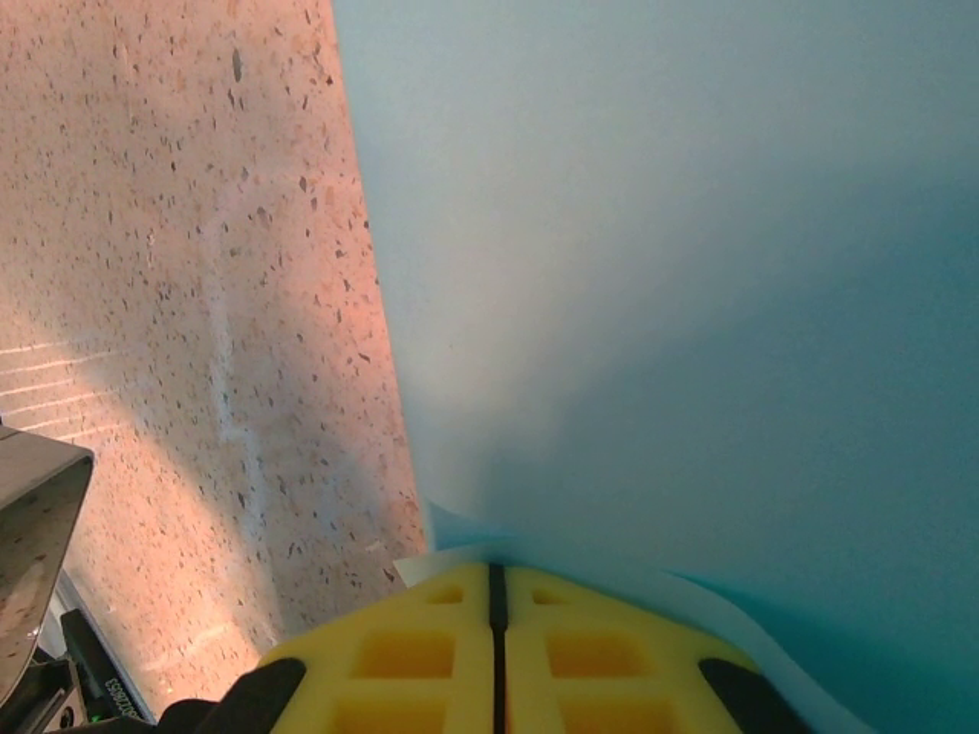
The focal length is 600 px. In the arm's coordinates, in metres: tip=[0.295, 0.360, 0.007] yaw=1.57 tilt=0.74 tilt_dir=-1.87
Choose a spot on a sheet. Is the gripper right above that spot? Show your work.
Sheet: pixel (689, 305)
Spot straight below the gripper: (507, 590)
Error right in the picture ≈ 0.026 m
Error up in the picture ≈ 0.048 m
Picture right, in the arm's axes = (cos(yaw), sin(yaw)) = (cos(1.57), sin(1.57)) = (0.001, 1.000)
Picture up, in the arm's axes = (-sin(yaw), cos(yaw)) = (-1.000, 0.001)
Move = error right × picture right + error up × picture up = 0.026 × (0.001, 1.000) + 0.048 × (-1.000, 0.001) = (-0.048, 0.026) m
New position = tip + move = (0.295, 0.360) + (-0.048, 0.026) = (0.247, 0.386) m
Length of the move = √((-0.048)² + 0.026²) = 0.055 m
Lined up (within 0.02 m)? 0.055 ≥ 0.02, so no
